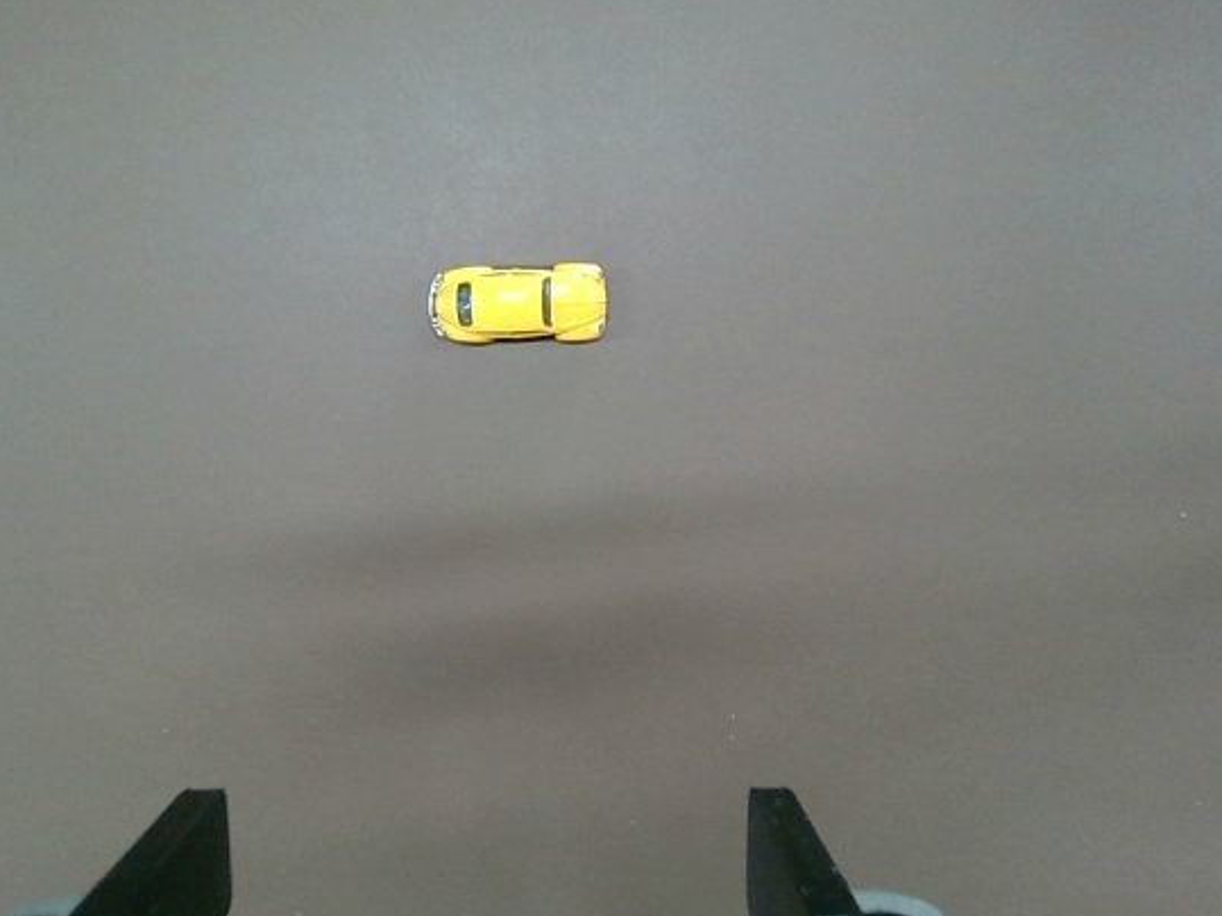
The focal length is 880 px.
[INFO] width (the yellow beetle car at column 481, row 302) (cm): 4
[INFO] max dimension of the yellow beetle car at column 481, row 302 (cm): 11
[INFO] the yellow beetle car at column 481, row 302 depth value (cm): 53
